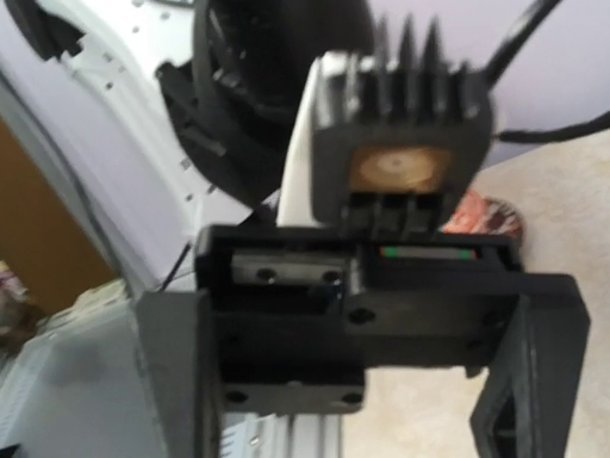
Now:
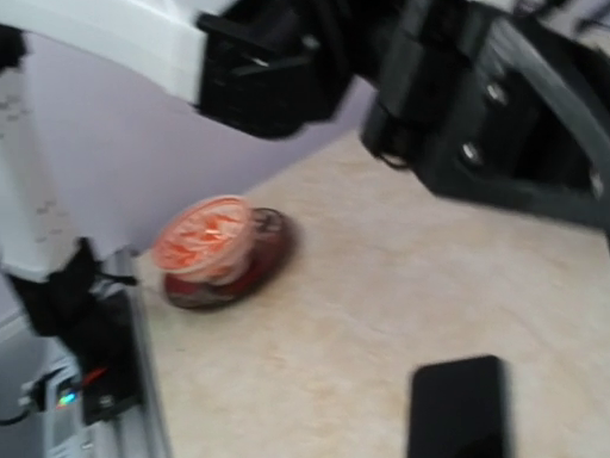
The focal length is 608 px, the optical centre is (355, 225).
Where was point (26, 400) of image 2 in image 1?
hidden
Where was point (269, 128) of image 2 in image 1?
moved
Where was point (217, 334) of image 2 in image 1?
hidden
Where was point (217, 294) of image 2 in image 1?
hidden
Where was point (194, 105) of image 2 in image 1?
moved
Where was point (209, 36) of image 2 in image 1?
moved
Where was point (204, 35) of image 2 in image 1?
moved
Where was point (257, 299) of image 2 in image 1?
hidden
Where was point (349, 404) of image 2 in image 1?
out of view
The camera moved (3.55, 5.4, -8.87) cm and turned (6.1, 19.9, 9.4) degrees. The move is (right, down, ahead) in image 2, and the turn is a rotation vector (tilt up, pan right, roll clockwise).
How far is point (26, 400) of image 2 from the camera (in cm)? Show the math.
Same point in image 1: hidden, so can't triangulate
Estimated depth ≈ 60.3 cm
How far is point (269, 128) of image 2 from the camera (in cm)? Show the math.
Same point in image 1: it moved, so can't triangulate
Estimated depth ≈ 30.7 cm
